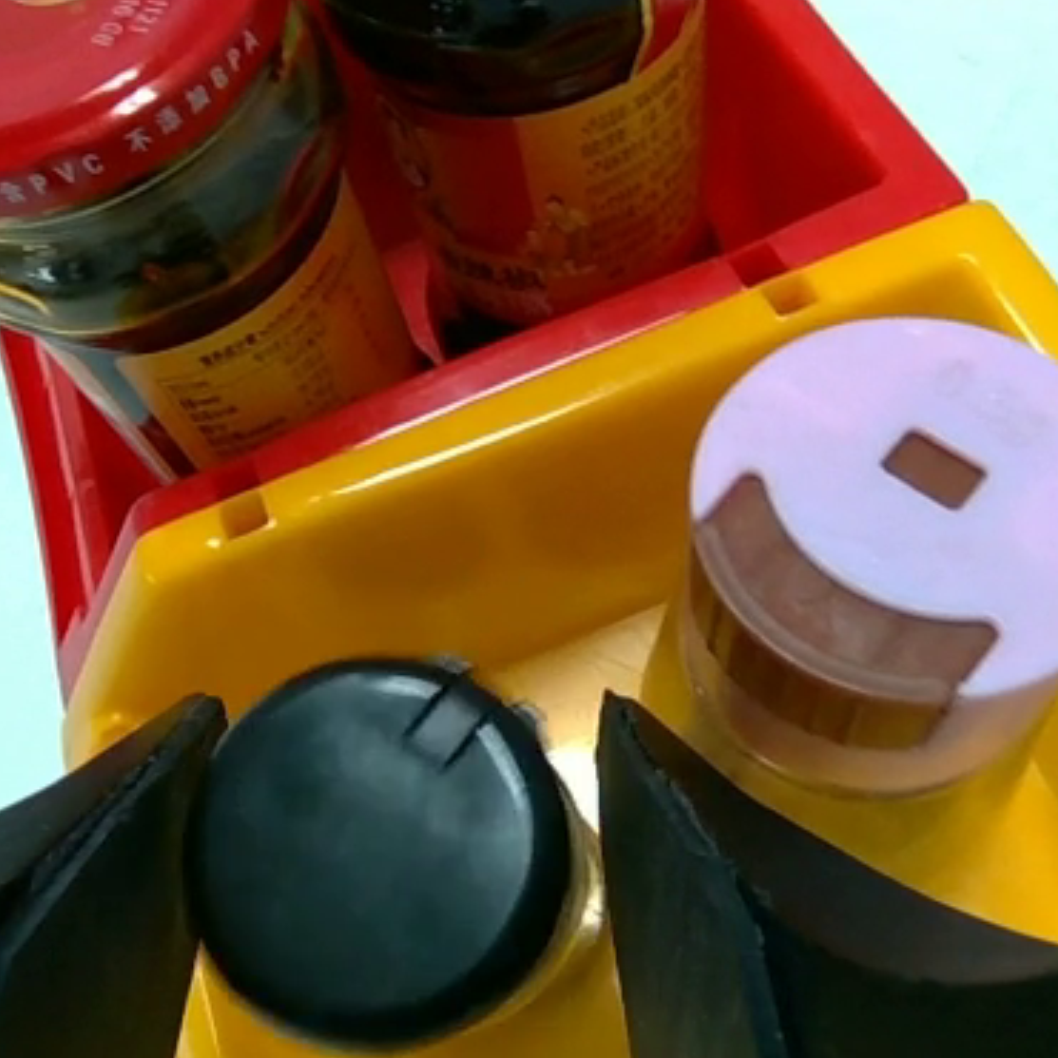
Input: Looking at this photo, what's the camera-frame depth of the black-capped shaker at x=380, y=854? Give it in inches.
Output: Roughly 4.4 in.
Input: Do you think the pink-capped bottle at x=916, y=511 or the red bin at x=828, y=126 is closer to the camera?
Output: The pink-capped bottle is closest.
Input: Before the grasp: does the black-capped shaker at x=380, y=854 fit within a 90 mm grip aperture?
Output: Yes
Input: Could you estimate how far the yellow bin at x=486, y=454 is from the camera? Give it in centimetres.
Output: It's roughly 16.7 cm from the lens.
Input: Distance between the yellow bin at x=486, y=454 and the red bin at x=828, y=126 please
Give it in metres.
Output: It's about 0.084 m.
